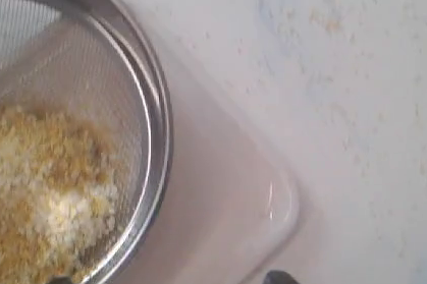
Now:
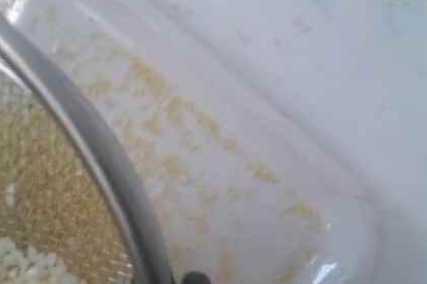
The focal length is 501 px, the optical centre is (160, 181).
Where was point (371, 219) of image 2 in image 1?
[284, 192]
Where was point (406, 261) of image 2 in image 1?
[301, 221]
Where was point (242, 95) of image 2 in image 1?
[220, 112]
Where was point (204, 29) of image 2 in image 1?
[204, 75]
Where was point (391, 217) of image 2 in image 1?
[295, 193]
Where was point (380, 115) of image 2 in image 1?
[292, 137]
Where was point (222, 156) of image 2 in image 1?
[205, 144]
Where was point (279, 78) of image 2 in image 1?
[241, 108]
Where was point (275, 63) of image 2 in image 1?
[240, 100]
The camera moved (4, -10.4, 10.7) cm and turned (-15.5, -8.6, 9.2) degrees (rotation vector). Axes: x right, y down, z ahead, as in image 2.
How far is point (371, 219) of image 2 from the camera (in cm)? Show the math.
In image 1: (284, 192)
Lens distortion: small
Corrected for the turn = (284, 192) rotated by (15.5, 8.6, -9.2) degrees = (363, 22)
Parallax in y = 22 - 219 = -197 px
Pixels from centre = 22 - 181 = -159 px
Depth = (focal length · move down - pixels from centre · move ahead) / parallax = (501 · (-10.4) - (-159) · 10.7) / (-197) = (-5210.4 - (-1701.3)) / (-197) = -3509.1 / (-197) = 17.8 cm
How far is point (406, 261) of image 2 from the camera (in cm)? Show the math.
In image 1: (301, 221)
Lens distortion: small
Corrected for the turn = (301, 221) rotated by (15.5, 8.6, -9.2) degrees = (384, 51)
Parallax in y = 51 - 261 = -210 px
Pixels from centre = 51 - 181 = -130 px
Depth = (focal length · move down - pixels from centre · move ahead) / parallax = (501 · (-10.4) - (-130) · 10.7) / (-210) = (-5210.4 - (-1391)) / (-210) = -3819.4 / (-210) = 18.2 cm
